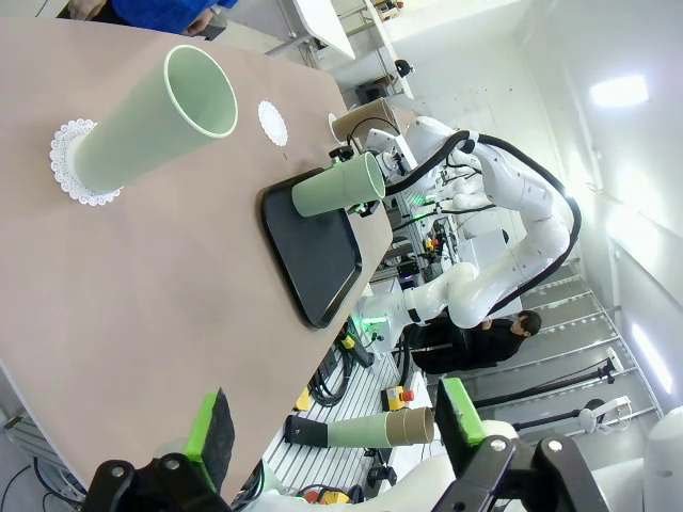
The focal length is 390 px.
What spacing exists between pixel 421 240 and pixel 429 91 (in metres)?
2.77

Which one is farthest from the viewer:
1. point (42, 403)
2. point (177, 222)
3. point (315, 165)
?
point (315, 165)

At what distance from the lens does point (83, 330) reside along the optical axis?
0.926ft

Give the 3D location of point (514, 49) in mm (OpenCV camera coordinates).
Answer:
(2334, -2771, 4086)

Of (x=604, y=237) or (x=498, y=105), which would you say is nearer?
(x=604, y=237)

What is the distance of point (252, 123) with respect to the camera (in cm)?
66.3

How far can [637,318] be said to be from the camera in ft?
10.66

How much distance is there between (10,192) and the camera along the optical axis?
0.24 meters

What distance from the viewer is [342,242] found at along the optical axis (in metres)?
0.92

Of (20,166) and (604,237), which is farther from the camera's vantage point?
(604,237)

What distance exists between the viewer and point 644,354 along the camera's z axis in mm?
3047

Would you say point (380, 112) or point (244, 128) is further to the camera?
point (380, 112)

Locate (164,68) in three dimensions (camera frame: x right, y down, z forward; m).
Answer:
(-0.121, -0.140, 0.234)

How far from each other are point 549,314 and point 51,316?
478.9cm

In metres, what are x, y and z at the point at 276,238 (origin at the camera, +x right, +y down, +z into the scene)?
(-0.094, -0.043, 0.633)

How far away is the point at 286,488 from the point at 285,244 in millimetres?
491

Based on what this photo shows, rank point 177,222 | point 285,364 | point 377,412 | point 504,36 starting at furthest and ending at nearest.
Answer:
1. point 504,36
2. point 377,412
3. point 285,364
4. point 177,222

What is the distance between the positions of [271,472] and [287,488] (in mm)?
84

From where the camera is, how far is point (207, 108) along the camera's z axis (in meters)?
0.31

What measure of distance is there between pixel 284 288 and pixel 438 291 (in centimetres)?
62.9

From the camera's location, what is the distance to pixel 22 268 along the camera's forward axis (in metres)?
0.24

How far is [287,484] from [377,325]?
59.3 cm

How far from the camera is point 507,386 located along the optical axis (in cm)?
337.8
